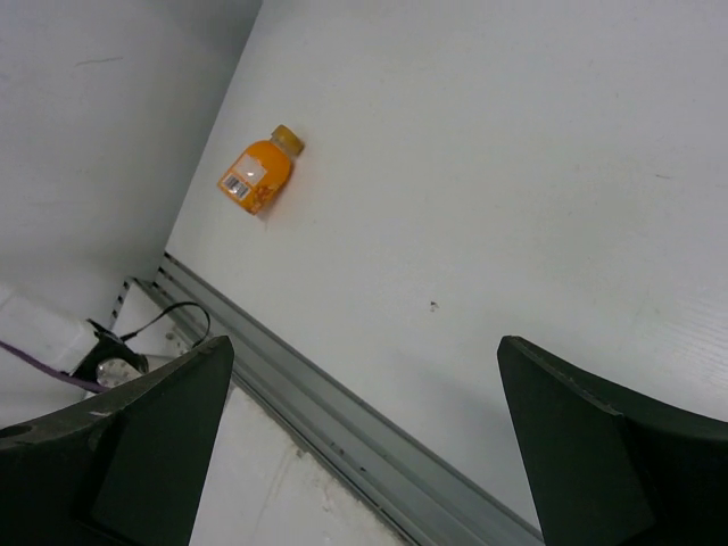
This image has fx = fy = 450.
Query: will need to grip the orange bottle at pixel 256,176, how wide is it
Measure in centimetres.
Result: 6.4
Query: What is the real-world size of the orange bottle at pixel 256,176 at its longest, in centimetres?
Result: 12.1
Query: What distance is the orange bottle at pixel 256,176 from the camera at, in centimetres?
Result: 55.7
